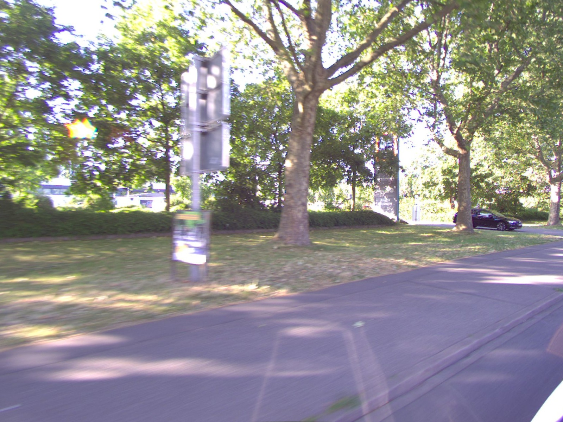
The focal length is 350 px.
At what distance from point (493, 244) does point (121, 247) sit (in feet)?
44.0

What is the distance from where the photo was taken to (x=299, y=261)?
811 cm

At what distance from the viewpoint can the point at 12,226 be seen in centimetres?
1254

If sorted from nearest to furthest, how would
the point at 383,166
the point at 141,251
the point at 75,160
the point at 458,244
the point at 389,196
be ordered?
the point at 141,251 → the point at 458,244 → the point at 75,160 → the point at 383,166 → the point at 389,196

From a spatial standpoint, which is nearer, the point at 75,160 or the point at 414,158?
the point at 75,160

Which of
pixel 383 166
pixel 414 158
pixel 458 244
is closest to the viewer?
pixel 458 244

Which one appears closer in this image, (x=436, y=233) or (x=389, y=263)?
(x=389, y=263)

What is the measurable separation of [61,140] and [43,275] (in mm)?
10279

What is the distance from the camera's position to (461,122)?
61.9ft

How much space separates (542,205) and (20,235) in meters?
59.8

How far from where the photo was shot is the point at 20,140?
1670cm

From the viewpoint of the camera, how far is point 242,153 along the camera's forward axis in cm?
2129

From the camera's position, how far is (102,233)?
14171mm

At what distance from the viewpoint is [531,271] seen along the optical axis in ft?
26.2

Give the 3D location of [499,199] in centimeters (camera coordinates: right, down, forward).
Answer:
(2806, -137, 4377)

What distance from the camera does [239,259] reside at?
8.75 m

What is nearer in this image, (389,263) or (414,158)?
(389,263)

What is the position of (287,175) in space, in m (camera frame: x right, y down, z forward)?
(0.20, -1.08, 10.97)

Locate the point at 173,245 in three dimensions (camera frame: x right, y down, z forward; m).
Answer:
(-1.91, 0.60, 6.29)

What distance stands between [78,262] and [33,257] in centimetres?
162

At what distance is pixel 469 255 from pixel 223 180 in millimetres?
14702

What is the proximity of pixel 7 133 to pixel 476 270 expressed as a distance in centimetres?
1895

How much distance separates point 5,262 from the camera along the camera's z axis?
8.38 m
